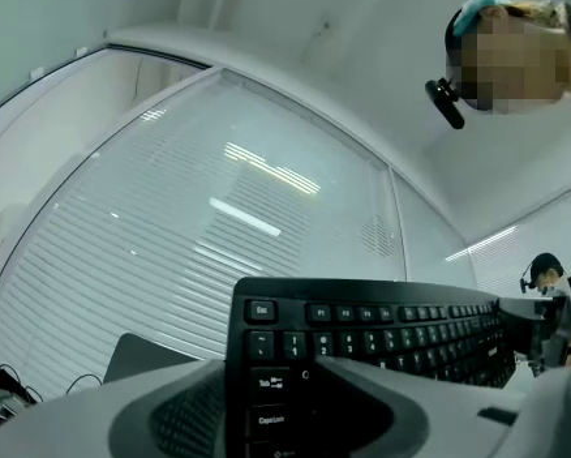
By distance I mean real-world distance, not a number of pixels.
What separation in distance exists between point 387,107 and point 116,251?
2544 mm

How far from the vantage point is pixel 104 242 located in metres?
0.332

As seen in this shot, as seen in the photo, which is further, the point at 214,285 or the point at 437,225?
the point at 437,225

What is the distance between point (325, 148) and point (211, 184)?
2.260 ft

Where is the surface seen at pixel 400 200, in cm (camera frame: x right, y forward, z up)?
(69.1, 112.0, 18.9)

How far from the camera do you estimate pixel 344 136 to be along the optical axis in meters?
1.186

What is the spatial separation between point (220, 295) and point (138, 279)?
0.591 ft

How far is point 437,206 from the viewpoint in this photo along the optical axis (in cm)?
142.8

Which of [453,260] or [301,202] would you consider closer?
[301,202]

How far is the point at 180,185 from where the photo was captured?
497 mm

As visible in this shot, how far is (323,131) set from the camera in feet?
3.739

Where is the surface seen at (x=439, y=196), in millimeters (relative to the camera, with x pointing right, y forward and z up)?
(1466, 1658, 359)

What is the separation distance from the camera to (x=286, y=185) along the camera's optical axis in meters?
0.702

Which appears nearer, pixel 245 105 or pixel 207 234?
pixel 207 234

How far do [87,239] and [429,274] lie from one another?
4.376 ft

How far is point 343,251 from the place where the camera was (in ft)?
2.192

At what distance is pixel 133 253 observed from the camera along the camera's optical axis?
35.3 cm
